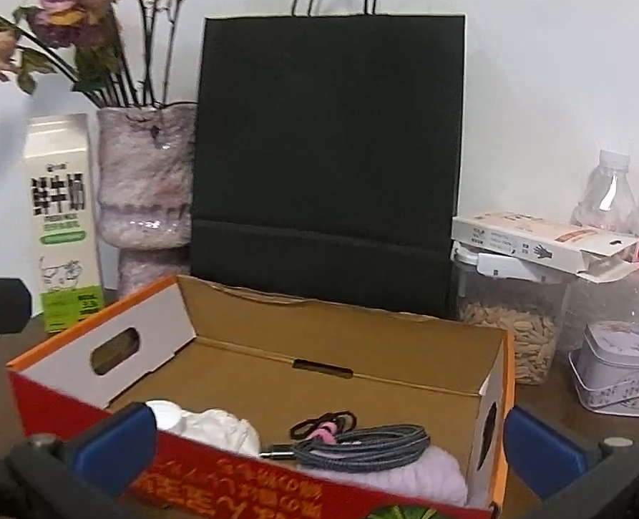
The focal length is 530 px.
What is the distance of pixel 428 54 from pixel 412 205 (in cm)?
12.9

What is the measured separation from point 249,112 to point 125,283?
0.24 metres

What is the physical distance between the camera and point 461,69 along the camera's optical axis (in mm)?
398

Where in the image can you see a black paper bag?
(323, 153)

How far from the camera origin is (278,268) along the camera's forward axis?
504mm

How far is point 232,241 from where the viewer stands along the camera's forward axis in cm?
51.3

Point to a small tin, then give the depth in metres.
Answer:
(632, 368), 0.403 metres

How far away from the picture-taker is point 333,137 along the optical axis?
0.46 meters

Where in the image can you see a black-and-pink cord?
[323,427]

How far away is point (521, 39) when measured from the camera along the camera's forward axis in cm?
48.6

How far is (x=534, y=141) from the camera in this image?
0.51 metres

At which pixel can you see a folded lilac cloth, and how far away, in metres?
(410,475), 0.278 metres

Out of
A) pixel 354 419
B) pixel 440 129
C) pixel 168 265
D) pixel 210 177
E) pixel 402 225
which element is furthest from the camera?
pixel 168 265

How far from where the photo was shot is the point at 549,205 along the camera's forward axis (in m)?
0.53

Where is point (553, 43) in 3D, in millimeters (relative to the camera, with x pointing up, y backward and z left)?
(224, -476, -238)

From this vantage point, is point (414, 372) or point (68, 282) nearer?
point (414, 372)

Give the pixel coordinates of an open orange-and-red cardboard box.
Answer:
[494, 361]

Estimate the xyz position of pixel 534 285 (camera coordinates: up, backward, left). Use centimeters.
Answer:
(-2.2, -44.8, -19.1)

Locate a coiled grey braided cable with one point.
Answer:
[367,446]

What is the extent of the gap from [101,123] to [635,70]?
0.56 meters

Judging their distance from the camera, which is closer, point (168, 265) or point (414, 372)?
point (414, 372)

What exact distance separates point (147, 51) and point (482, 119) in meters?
0.34

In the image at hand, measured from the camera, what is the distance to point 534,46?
484mm
